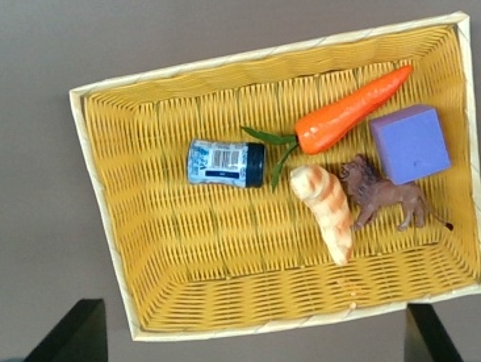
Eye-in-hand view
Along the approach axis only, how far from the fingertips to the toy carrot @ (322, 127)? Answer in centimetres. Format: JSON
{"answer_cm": 36.5}

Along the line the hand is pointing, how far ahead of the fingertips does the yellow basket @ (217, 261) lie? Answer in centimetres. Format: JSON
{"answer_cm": 41.0}

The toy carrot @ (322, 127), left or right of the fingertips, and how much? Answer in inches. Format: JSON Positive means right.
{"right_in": 1.7}

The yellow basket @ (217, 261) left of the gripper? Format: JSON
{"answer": true}

